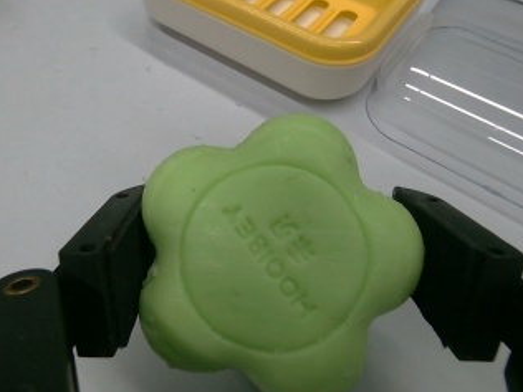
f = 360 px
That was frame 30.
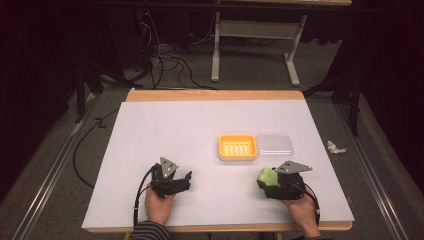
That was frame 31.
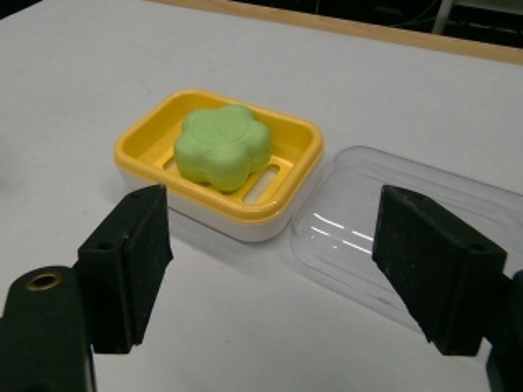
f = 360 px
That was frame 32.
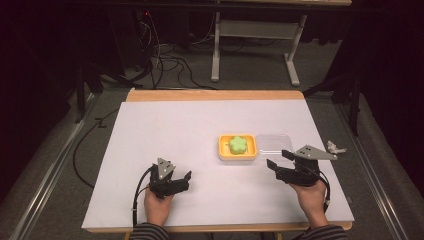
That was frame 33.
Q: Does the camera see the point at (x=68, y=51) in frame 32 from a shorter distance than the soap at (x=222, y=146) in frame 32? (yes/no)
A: No
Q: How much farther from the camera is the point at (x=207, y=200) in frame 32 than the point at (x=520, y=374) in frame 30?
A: 146 mm
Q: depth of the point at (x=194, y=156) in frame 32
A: About 224 mm
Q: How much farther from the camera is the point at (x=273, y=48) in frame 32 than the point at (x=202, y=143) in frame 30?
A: 232 mm
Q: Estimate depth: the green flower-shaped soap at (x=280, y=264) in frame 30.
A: About 67 mm
